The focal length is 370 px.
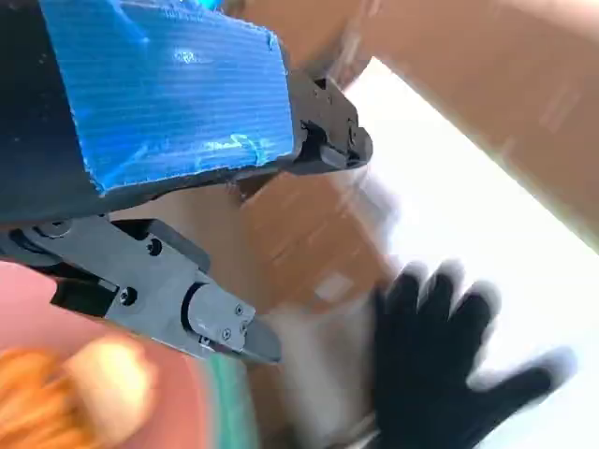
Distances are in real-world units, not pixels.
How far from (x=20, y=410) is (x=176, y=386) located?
10.6 centimetres

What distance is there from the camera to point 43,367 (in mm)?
264

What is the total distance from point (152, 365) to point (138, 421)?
0.043 m

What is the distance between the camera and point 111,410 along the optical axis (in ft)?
0.935

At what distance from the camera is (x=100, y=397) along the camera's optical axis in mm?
285

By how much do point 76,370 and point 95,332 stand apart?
0.102ft

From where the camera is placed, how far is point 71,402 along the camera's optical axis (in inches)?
10.45

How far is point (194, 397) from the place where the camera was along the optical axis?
0.984 feet

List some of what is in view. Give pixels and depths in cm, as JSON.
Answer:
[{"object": "bread", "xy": [70, 398], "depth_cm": 26.8}]

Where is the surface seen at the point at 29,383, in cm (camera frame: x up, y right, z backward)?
(-10.7, -18.3, -24.8)

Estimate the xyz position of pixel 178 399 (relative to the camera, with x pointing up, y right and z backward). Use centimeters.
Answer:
(-14.2, -9.9, -30.0)

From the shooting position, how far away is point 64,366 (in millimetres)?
284

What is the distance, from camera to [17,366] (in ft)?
0.821

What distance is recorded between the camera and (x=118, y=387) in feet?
0.966

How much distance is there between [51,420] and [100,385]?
46 mm
